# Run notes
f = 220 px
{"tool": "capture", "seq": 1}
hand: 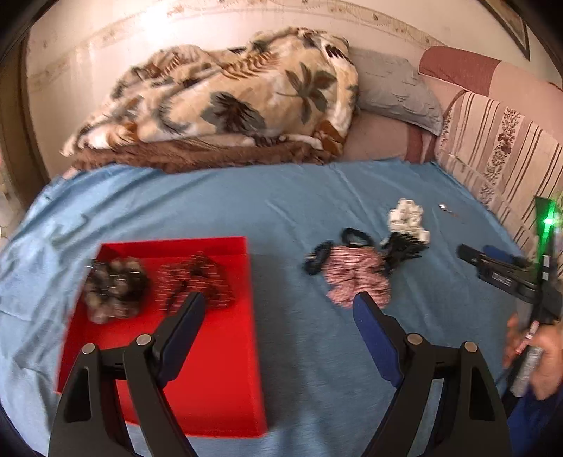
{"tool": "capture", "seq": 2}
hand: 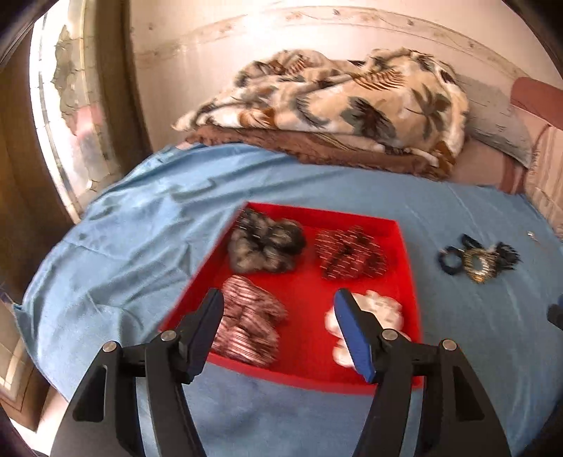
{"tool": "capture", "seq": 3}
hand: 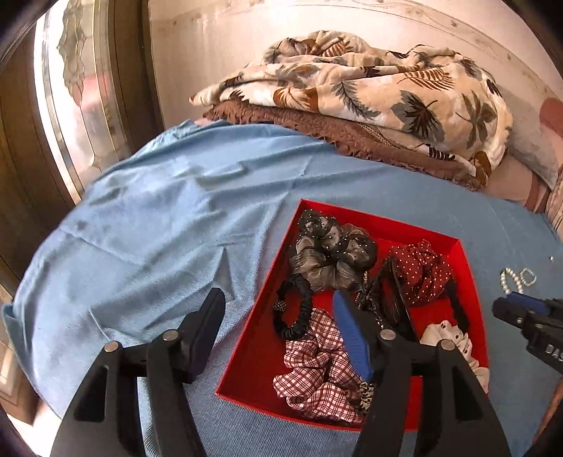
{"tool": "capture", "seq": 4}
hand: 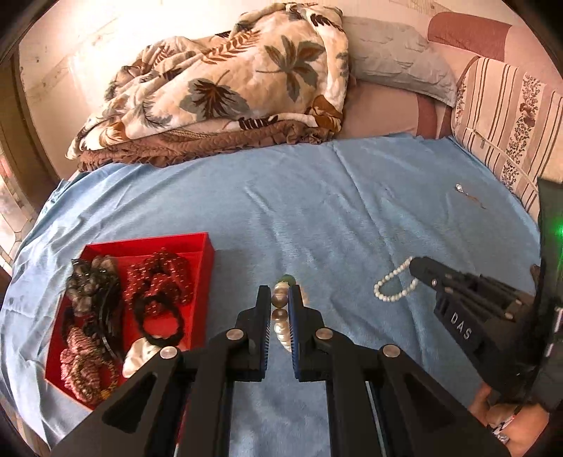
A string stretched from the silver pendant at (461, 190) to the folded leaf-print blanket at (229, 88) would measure 52 cm.
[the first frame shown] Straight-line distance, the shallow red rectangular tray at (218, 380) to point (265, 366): 5 cm.
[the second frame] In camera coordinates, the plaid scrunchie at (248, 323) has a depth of 18 cm.
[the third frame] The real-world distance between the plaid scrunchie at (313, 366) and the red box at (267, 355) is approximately 5 cm.
